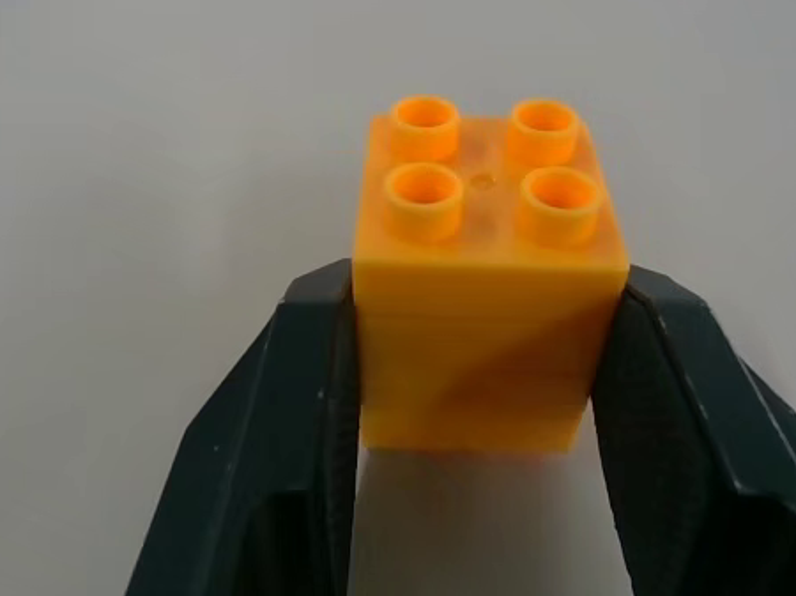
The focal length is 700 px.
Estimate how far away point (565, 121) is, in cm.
9.8
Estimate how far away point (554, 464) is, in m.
0.095
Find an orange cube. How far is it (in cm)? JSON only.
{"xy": [490, 262], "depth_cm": 7.8}
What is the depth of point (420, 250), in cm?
7.9
